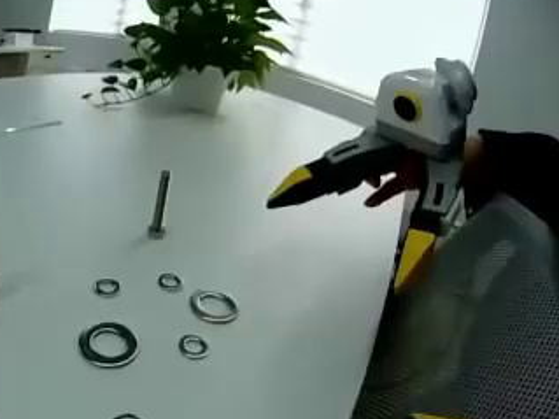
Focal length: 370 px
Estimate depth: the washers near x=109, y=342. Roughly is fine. Approximately 20 centimeters.
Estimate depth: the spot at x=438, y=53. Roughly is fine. Approximately 211 centimeters.
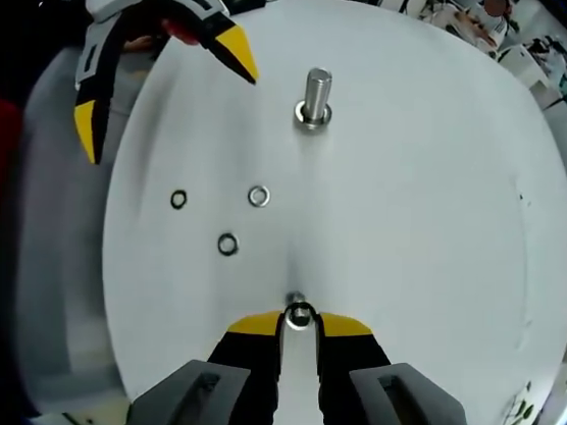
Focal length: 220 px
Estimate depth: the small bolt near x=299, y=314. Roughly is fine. Approximately 13 centimeters.
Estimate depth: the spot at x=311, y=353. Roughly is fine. Approximately 16 centimeters.
